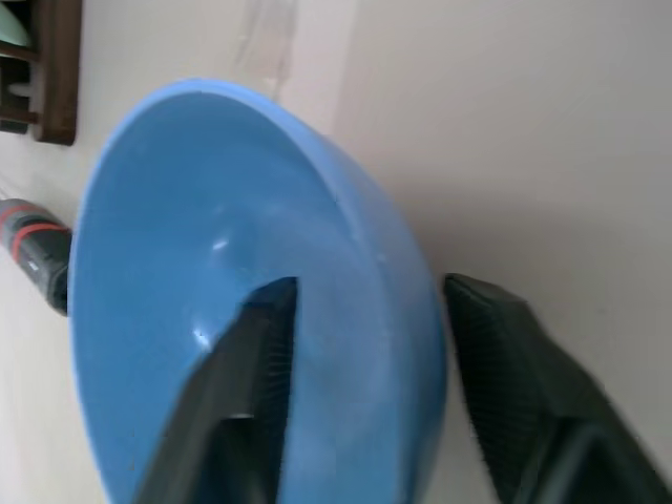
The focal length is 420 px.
1. How far does the camera sit from the blue bowl seen at (x=211, y=264), in mm? Return JSON.
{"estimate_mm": 163}
2. How far away does point (x=287, y=87) sit from the point where this was shot, in mm? Return JSON.
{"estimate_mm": 160}
3. How far is it from point (x=340, y=174) over to the blue bowl seen at (x=211, y=264), in mm? Return JSON.
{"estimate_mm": 104}
4. Need the closer of point (x=139, y=369) and point (x=340, y=174) to the camera. Return JSON.
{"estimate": "point (x=340, y=174)"}
5. depth of point (x=204, y=312)
Answer in mm. Return JSON.
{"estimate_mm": 163}
